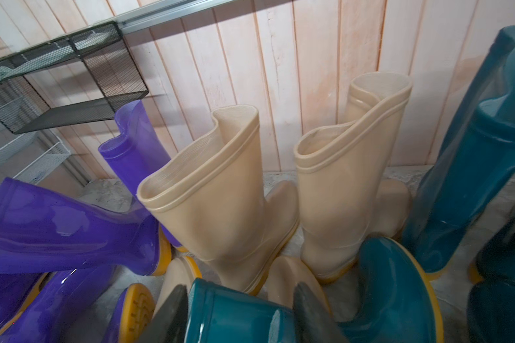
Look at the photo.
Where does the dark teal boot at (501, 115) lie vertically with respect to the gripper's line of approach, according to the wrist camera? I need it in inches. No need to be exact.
2 up
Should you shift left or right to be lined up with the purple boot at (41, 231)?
left
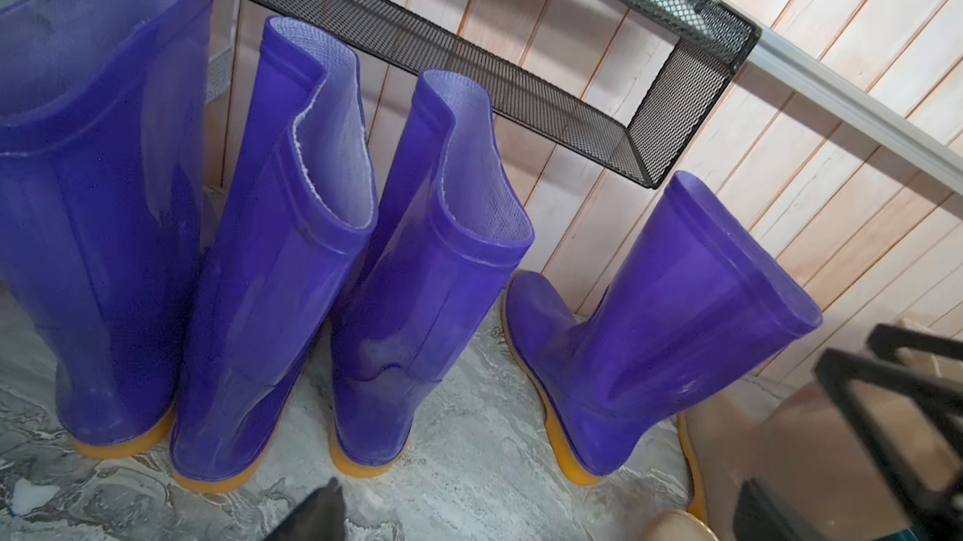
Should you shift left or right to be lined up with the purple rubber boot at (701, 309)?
right
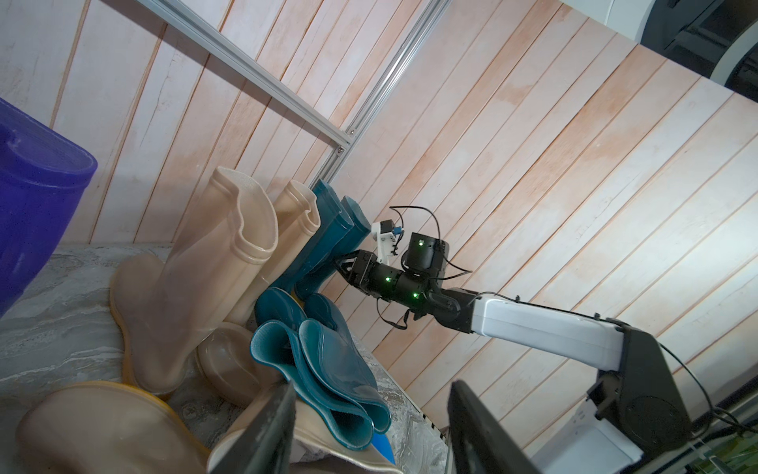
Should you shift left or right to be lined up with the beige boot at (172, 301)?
left
